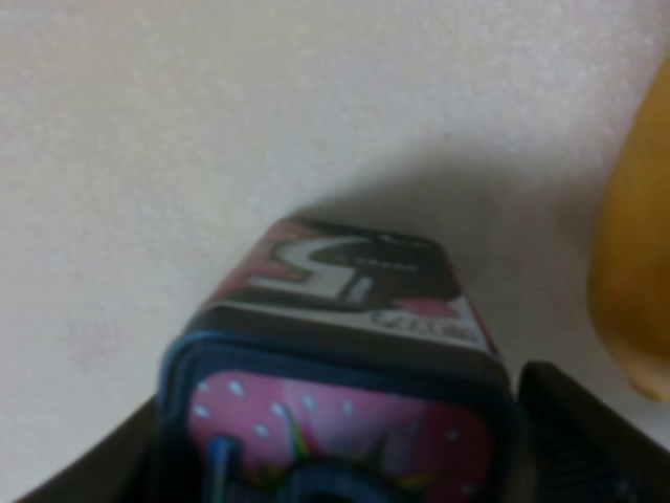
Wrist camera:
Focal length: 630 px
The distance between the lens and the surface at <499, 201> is 14.8 cm.
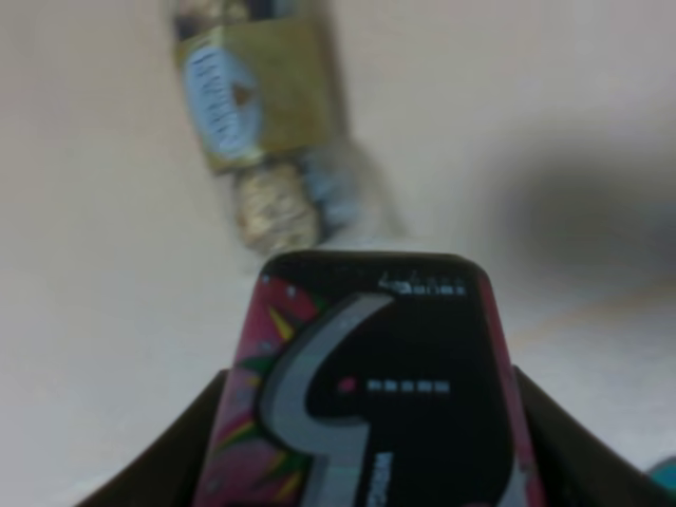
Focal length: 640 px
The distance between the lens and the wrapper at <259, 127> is 21.0 cm.
